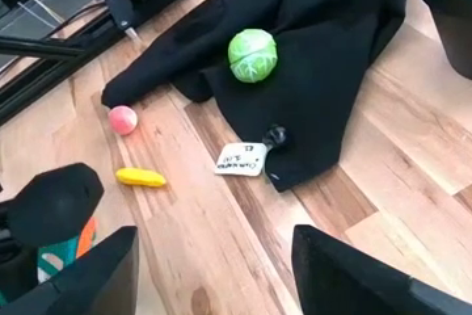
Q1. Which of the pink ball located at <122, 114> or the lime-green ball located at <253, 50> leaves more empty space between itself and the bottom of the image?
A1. the lime-green ball

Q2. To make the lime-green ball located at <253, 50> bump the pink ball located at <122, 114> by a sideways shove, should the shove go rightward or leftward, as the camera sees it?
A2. leftward

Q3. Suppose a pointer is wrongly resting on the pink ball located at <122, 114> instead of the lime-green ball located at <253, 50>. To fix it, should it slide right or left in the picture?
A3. right

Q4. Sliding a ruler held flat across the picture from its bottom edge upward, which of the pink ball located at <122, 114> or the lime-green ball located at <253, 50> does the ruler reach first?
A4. the pink ball

